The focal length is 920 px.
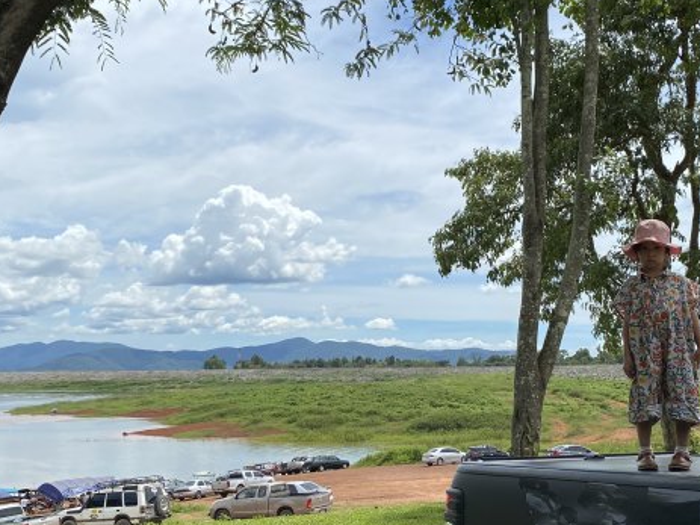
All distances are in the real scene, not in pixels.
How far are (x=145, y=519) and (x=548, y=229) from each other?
1703 cm

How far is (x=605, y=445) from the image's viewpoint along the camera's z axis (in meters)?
44.6

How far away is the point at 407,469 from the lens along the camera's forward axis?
43.9 m

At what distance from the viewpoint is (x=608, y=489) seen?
3362mm

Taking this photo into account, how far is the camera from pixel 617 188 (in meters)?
16.9

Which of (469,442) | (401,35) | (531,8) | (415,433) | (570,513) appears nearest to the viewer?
(570,513)

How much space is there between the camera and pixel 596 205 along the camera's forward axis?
53.6 feet

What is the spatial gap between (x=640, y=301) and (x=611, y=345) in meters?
13.9

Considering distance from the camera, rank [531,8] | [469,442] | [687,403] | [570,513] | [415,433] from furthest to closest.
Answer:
[415,433] → [469,442] → [531,8] → [687,403] → [570,513]

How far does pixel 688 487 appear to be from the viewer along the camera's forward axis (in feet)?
10.1

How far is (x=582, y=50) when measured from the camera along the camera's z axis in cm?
1675

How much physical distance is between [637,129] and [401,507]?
38.5 feet

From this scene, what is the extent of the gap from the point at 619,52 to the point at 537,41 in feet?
13.2

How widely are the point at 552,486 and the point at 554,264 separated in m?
14.7

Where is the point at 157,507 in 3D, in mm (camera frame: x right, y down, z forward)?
(-5904, 7591, 29053)

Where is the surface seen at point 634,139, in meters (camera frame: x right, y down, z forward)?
(5.40, -2.33, 17.14)

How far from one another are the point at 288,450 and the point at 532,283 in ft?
214

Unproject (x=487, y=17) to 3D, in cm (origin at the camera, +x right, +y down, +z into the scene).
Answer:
(145, -257, 963)

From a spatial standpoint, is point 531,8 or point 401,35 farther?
point 401,35

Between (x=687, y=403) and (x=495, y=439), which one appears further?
(x=495, y=439)

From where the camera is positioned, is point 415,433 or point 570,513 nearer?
point 570,513

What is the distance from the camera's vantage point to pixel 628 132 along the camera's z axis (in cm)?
1688

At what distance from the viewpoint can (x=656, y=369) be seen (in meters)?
4.55
